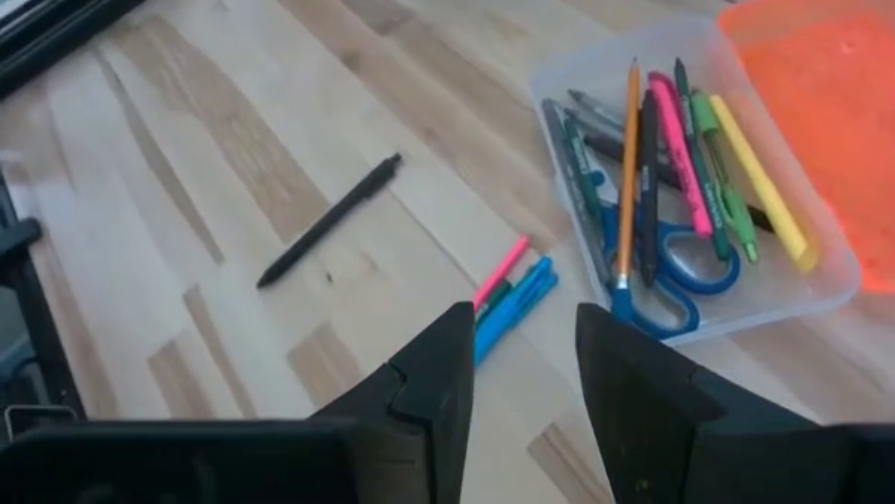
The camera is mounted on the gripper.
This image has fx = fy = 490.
Query: how much do i slide the jaws over and up or down so they're lined up on the pink pen seen at 662,85
(A) right: 12 centimetres; up: 4 centimetres
(B) left: 12 centimetres; down: 4 centimetres
(C) right: 12 centimetres; down: 4 centimetres
(D) left: 12 centimetres; up: 4 centimetres
Result: A
Query: sideways move needed to align with the scissors?
(A) left: 11 centimetres
(B) right: 11 centimetres
Result: B
Query: What is the distance that the fingertips are from the blue pen seen at 540,280?
(A) 11 centimetres
(B) 20 centimetres
(C) 37 centimetres
(D) 65 centimetres
Result: B
Query: Along the gripper's pointing direction, how far is the fingertip plane from the scissors?
(A) 17 centimetres
(B) 10 centimetres
Result: A
